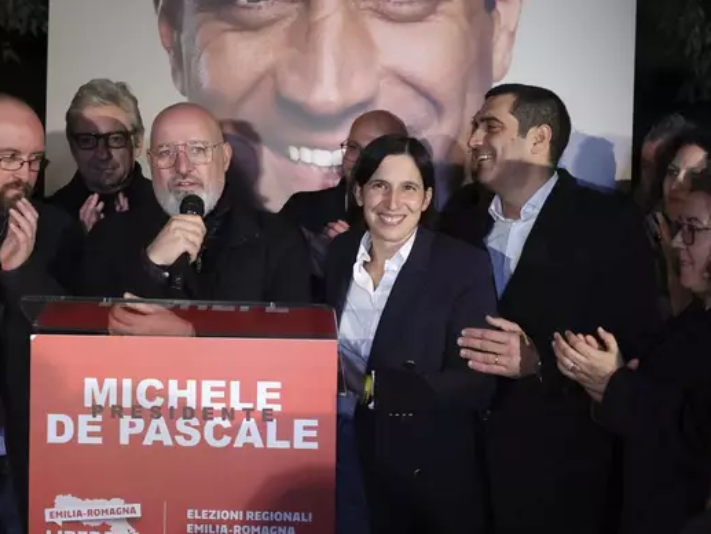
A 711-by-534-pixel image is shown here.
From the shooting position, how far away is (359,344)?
2.48 meters

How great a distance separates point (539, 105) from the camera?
3.03 metres

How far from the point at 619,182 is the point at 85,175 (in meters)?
2.12

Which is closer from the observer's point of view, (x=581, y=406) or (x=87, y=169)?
(x=581, y=406)

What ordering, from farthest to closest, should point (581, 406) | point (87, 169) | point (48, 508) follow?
1. point (87, 169)
2. point (581, 406)
3. point (48, 508)

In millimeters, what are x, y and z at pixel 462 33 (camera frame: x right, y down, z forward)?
(429, -933, 3658)

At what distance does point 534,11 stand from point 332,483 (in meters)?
2.76

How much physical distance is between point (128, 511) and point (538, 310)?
1.67 metres

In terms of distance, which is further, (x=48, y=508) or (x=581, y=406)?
(x=581, y=406)

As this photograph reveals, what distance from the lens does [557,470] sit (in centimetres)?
276

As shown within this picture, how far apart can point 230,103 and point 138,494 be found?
2554mm

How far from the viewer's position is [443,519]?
8.10 ft

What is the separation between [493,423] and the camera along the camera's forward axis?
2.75 metres

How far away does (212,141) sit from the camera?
9.30 feet

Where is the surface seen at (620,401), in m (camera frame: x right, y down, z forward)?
(0.62, 0.31, 2.13)

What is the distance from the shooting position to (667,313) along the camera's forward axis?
310cm

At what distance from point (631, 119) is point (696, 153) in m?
0.68

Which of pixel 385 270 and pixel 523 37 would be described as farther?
pixel 523 37

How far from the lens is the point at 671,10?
13.1ft

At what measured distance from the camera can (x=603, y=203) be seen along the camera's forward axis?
2.87 meters

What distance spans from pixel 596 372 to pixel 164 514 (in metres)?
1.22

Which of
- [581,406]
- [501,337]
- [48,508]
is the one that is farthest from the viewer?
[581,406]

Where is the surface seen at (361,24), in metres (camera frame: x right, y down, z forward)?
(0.02, -0.97, 3.65)
